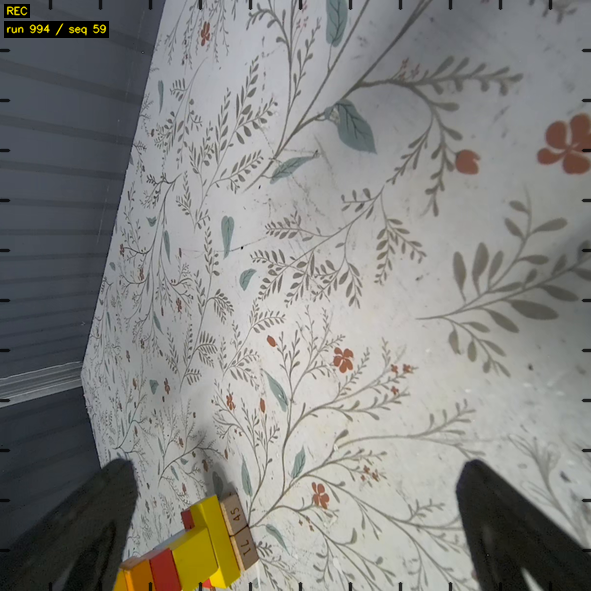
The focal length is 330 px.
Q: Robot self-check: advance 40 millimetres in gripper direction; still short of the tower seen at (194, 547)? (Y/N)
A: Y
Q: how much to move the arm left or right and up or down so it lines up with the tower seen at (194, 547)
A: 78 millimetres left, 198 millimetres down
